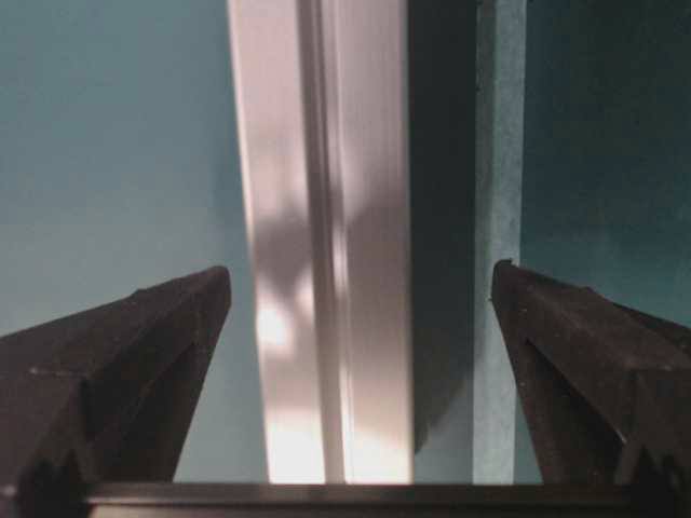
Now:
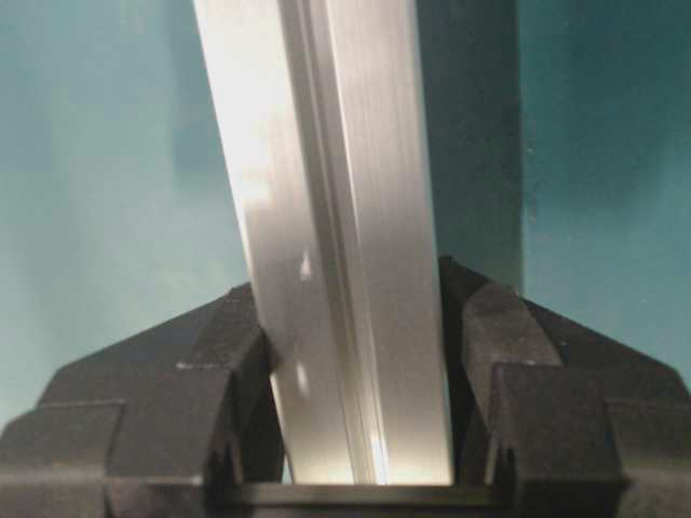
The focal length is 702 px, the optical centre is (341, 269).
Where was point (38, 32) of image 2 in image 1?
out of view
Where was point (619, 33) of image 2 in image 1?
out of view
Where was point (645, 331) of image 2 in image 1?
out of view
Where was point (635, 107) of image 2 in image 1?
out of view
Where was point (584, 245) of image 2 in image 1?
out of view
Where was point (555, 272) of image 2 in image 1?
out of view
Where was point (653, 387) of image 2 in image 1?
on the gripper
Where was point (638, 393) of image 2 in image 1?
on the gripper
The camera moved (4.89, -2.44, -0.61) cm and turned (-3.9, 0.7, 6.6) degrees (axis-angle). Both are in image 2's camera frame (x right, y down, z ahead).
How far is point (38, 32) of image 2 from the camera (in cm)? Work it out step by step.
Same point in image 1: out of view, so can't triangulate
Depth by eye ≈ 16.0 cm
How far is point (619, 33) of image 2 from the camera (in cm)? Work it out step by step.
Same point in image 1: out of view, so can't triangulate
Depth by eye ≈ 15.5 cm
